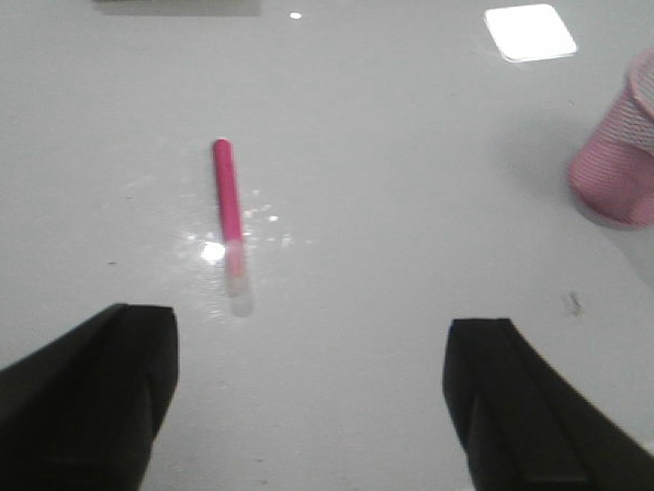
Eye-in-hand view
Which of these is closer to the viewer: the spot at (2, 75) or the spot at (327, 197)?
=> The spot at (327, 197)
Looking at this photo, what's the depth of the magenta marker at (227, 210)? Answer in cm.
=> Approximately 38.3 cm
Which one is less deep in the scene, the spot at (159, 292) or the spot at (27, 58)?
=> The spot at (159, 292)
